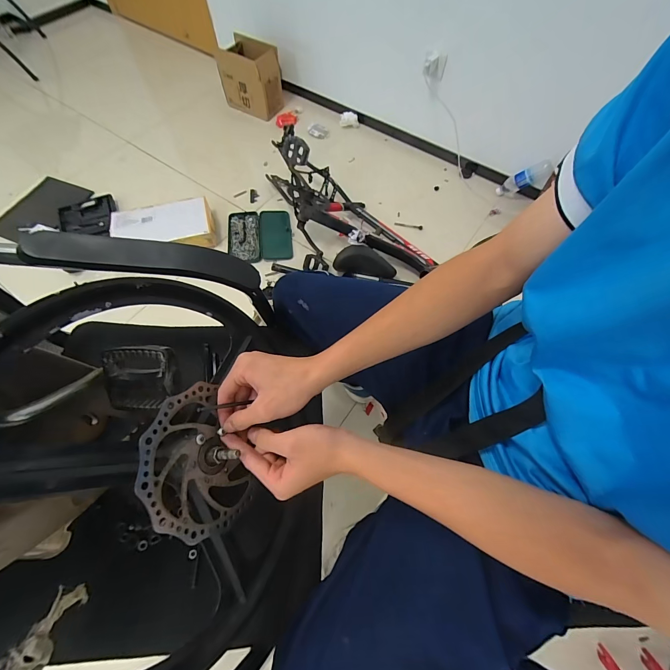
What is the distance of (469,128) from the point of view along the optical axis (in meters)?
1.528

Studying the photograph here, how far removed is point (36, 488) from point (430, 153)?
1735mm

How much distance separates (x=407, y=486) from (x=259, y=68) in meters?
1.687

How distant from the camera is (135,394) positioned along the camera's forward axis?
1.187ft

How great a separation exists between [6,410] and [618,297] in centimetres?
51.4

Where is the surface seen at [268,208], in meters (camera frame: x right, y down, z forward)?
(-0.273, -0.527, 1.331)

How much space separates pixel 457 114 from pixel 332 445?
5.579 ft

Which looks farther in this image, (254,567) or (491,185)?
(491,185)

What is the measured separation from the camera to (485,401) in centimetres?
40.7

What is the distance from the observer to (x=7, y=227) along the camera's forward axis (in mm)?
1220

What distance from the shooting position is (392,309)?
0.353m

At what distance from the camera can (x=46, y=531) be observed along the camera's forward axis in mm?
331

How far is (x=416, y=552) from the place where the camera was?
38.6 centimetres

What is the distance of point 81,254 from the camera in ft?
1.308

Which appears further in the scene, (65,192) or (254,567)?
(65,192)

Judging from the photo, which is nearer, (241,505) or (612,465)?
(612,465)

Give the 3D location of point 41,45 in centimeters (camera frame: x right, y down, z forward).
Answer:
(-153.4, -151.9, 168.5)

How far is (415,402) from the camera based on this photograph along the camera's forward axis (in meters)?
0.484

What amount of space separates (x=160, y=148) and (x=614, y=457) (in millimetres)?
2121

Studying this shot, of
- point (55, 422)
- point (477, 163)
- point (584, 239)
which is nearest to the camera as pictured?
point (584, 239)

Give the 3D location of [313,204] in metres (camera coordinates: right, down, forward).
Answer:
(-0.073, -0.454, 1.116)

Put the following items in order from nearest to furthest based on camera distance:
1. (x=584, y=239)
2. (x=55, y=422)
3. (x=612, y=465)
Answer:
(x=584, y=239), (x=612, y=465), (x=55, y=422)

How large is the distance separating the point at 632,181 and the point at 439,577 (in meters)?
0.419
